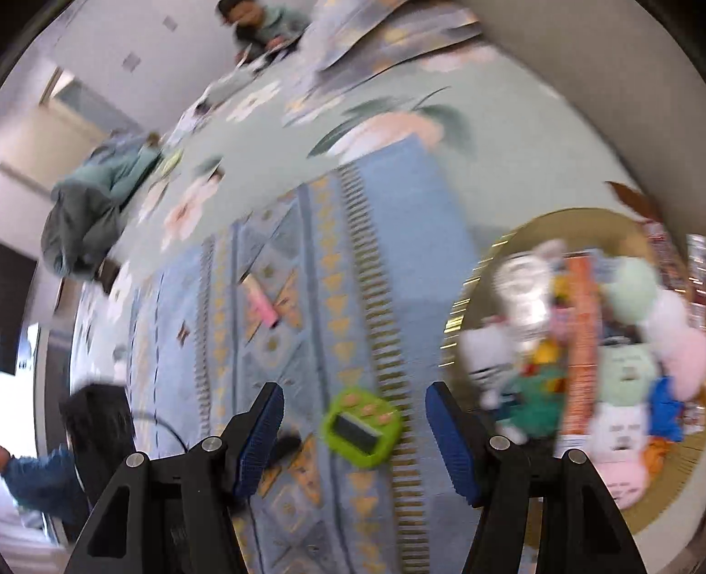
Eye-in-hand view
Locate a timer with one point. -> (360, 425)
What's the camera depth reading for pixel (392, 125)? (Unit: cm) Roughly is fine. Leave out the unit. -> 35
How far off is pixel (210, 400) from whoever took this picture? (Unit: cm) Roughly is fine. Leave out the unit. -> 29
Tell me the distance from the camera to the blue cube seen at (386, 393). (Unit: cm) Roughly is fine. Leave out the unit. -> not in frame
